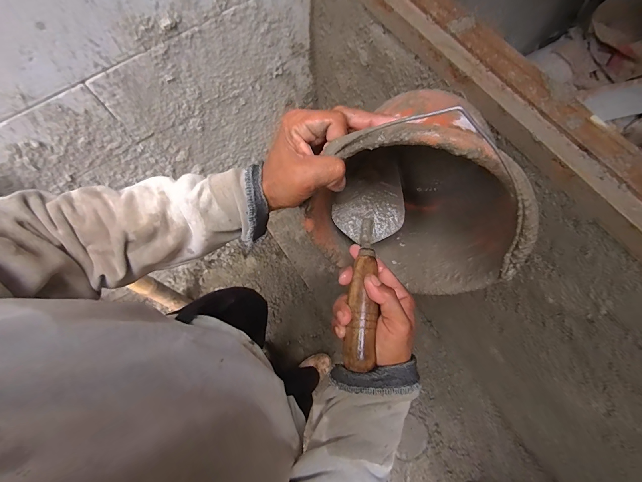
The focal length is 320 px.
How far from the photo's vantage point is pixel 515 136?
52.3 cm

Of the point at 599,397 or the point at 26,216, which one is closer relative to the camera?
the point at 26,216

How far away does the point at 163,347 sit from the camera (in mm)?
298

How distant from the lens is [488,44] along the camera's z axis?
54.2cm

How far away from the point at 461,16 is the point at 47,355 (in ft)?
2.401

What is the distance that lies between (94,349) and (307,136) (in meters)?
0.239

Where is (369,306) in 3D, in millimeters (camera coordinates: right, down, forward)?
(51, 69, 331)

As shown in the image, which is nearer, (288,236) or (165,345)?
(165,345)

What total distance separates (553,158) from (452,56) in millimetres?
241

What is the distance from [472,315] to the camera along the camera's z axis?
1.289m

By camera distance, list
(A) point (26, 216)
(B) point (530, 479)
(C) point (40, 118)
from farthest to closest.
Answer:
(B) point (530, 479) > (C) point (40, 118) > (A) point (26, 216)

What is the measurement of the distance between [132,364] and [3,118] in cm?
67.1

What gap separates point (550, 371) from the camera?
2.719ft

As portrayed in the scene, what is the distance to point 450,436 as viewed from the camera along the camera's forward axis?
129.5 cm

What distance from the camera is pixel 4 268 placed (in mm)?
244

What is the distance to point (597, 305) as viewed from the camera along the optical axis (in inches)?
22.72

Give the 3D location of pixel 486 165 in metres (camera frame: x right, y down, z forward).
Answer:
(0.129, -0.059, 0.248)

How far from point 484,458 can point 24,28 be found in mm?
1815

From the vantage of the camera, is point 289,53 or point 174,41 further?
point 289,53

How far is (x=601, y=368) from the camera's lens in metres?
0.662

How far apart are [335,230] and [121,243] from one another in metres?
0.247

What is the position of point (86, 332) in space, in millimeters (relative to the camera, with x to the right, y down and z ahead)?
(-176, 69, 239)

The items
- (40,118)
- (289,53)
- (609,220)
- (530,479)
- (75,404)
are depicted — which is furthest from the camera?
(530,479)
